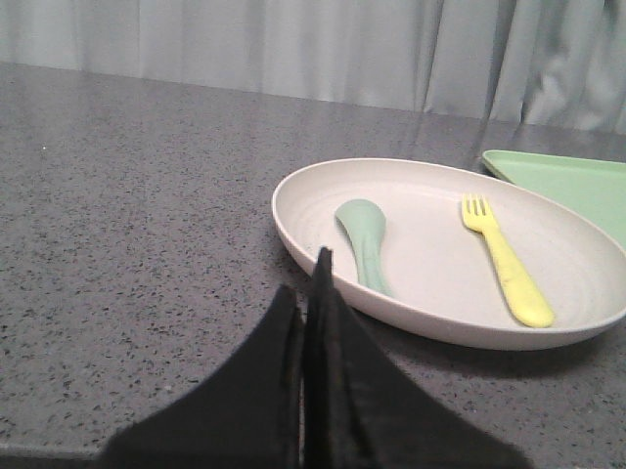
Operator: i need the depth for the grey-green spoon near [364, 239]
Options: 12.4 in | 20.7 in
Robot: 12.4 in
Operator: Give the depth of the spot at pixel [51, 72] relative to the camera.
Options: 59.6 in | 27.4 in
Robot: 27.4 in
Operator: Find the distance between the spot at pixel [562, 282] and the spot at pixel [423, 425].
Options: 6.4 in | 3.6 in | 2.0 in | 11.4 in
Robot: 11.4 in
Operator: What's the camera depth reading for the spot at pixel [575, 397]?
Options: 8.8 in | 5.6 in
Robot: 8.8 in
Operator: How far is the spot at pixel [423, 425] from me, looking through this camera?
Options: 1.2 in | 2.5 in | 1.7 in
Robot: 2.5 in
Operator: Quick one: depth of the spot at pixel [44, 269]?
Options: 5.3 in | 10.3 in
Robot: 10.3 in
